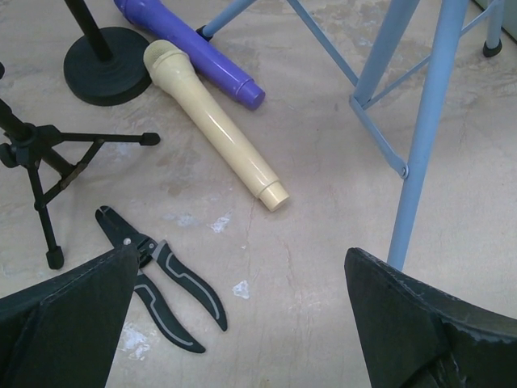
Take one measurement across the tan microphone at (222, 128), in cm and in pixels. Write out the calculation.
True size ≈ 22.9 cm
Opposite edges: (149, 45), (286, 199)
Size in pixels = √((286 − 149)² + (199 − 45)²) = 206 px
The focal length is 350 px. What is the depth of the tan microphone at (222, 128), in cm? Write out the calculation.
Distance from the camera = focal length × true size ÷ size in pixels = 350 × 22.9 ÷ 206 = 38.9 cm
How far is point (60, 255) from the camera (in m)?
0.338
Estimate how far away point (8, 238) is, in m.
0.356
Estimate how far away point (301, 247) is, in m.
0.354
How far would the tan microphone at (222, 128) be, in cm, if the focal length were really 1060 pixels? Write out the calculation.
Distance from the camera = focal length × true size ÷ size in pixels = 1060 × 22.9 ÷ 206 = 117.8 cm
